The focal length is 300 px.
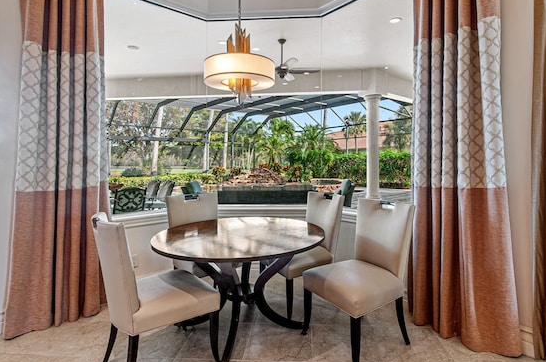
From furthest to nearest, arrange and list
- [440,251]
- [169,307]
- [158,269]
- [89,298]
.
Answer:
[158,269], [89,298], [440,251], [169,307]

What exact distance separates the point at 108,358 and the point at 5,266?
1.20 m

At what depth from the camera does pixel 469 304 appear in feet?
6.61

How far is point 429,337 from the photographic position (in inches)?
85.9

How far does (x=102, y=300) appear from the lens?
2.77m

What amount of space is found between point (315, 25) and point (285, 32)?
0.40m

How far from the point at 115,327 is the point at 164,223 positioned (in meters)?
1.63

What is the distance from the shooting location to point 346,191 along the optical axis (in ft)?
12.3

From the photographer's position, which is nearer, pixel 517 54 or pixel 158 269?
pixel 517 54

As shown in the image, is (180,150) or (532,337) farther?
(180,150)

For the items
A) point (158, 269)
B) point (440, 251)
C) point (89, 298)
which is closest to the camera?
point (440, 251)

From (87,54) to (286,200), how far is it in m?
2.51

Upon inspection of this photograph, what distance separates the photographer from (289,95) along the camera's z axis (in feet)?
12.8

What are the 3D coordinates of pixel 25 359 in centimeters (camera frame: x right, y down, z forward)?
(-161, 116, 208)

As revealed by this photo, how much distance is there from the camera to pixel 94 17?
2486 mm

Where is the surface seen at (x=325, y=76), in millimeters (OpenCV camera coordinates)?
(703, -1393, 3913)

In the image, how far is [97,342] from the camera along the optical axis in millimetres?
2246

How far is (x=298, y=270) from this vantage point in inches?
95.8

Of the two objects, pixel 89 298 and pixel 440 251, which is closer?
pixel 440 251

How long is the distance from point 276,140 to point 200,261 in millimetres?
2367

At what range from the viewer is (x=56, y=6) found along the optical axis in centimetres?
237

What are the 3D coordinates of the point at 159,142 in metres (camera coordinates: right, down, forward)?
(-1.37, -0.47, 3.70)

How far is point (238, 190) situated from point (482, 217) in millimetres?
2665
